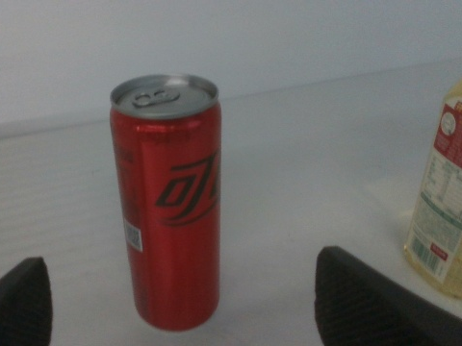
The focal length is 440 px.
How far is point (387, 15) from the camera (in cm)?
61.0
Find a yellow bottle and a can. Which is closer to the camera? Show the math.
Yellow bottle: at (446, 208), depth: about 27.5 cm
Can: at (166, 208), depth: about 21.1 cm
Compare the depths: 21.1 < 27.5
Answer: can
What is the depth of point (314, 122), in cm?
52.9
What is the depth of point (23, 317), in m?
0.10
